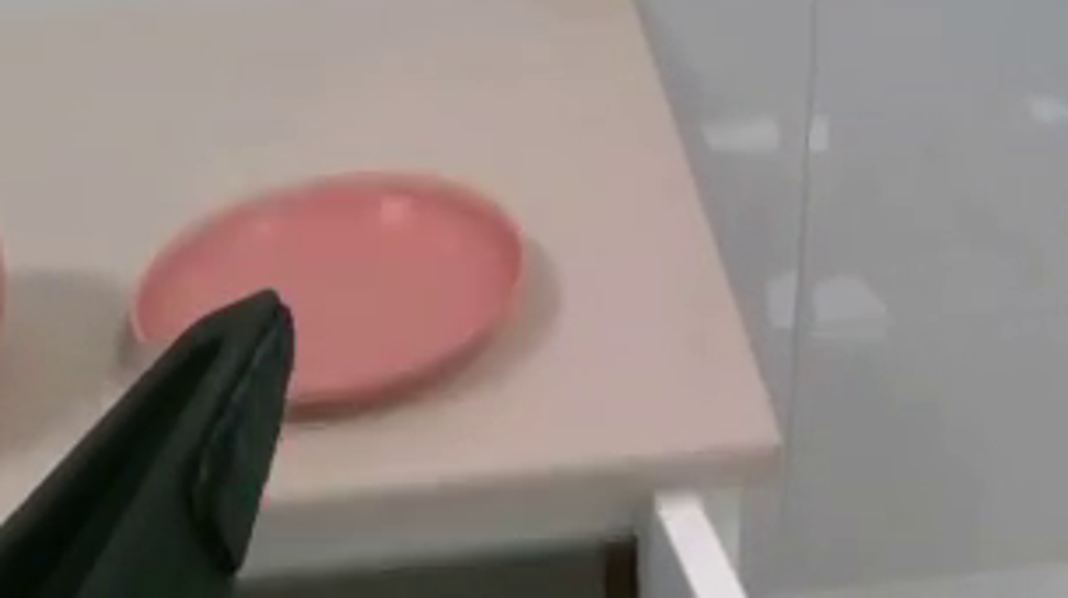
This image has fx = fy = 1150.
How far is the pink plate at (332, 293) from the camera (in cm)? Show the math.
Real size ≈ 15.8 cm
Endpoints: (138, 293), (512, 293)
Size in the image = 512 - 138 = 374 px
Distance from the camera = focal length * real size / size in the image = 1150 * 15.8 / 374 = 48.6 cm
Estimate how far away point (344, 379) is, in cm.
46.3
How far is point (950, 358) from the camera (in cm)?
121.2
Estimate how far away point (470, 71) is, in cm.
63.2
